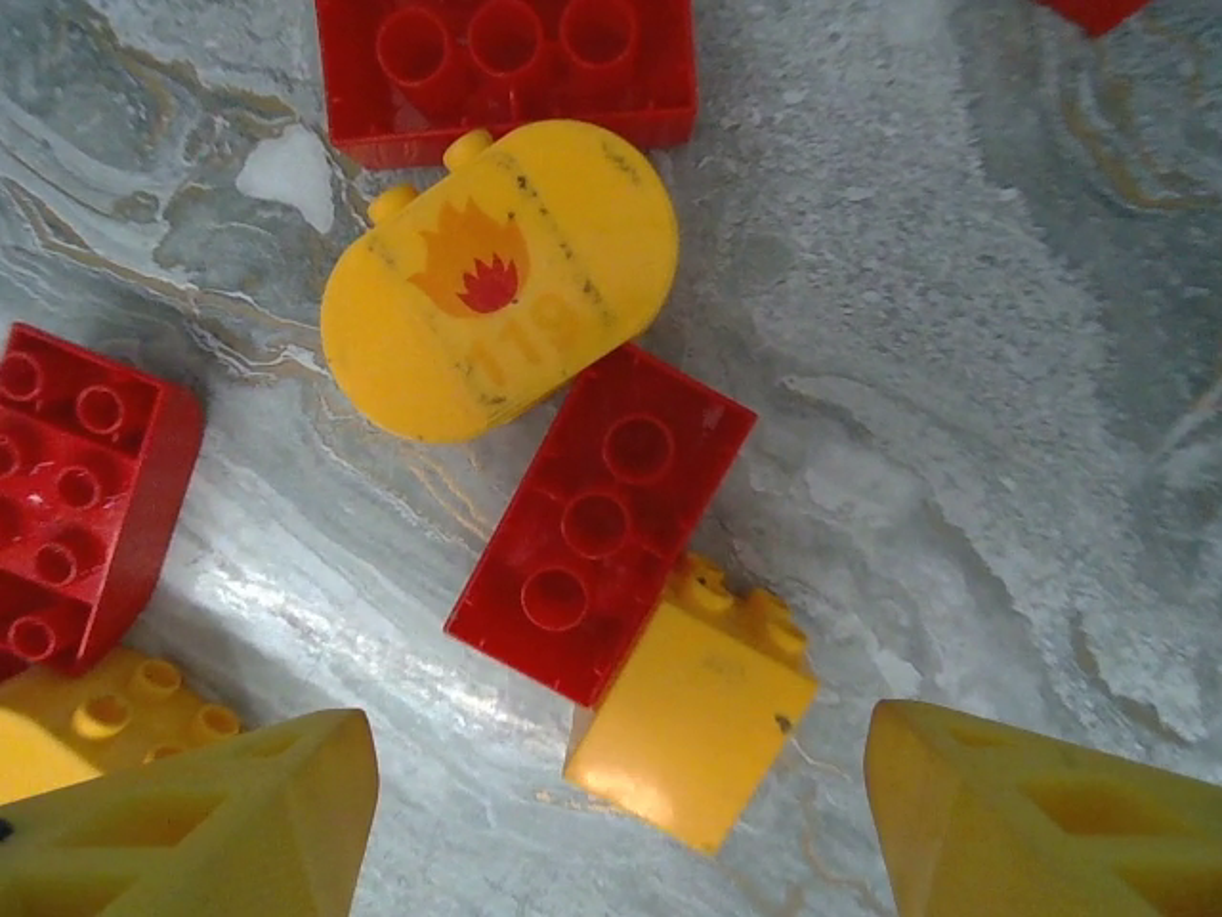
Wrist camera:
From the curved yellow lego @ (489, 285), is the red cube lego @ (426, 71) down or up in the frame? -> up
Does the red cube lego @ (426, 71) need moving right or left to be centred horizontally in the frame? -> right
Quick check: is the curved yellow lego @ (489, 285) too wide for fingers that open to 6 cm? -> no
